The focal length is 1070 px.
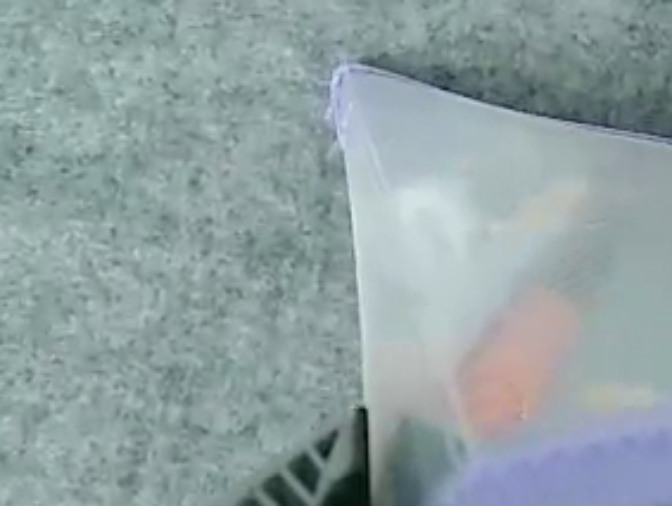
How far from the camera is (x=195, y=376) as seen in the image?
285 mm

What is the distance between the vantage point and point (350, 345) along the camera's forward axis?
28.5 centimetres

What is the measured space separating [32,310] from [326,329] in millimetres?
75

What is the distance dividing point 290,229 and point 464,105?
0.056 metres

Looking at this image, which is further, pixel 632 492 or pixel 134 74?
pixel 134 74

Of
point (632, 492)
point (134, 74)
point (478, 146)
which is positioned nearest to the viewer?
point (632, 492)

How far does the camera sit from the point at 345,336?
0.285m

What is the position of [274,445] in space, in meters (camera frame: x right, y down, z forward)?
(-0.016, 0.050, 0.283)

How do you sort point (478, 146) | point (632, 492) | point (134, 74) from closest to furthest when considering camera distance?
point (632, 492) → point (478, 146) → point (134, 74)

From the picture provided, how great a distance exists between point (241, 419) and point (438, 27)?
0.117 meters

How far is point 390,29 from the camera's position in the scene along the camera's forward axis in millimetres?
288

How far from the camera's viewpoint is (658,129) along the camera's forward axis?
0.939 ft

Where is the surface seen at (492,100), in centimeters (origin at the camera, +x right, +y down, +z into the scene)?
(4.2, -4.1, 28.7)

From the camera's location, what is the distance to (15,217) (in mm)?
287

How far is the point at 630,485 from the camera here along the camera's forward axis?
8.9 centimetres

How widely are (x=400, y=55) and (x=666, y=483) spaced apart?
0.213m

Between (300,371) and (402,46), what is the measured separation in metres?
0.091

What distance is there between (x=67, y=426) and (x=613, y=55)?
17.4 cm

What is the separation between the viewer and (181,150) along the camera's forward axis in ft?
0.943

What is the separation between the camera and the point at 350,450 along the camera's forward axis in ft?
0.439

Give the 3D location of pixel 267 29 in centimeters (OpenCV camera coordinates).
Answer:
(-1.8, -5.9, 28.9)
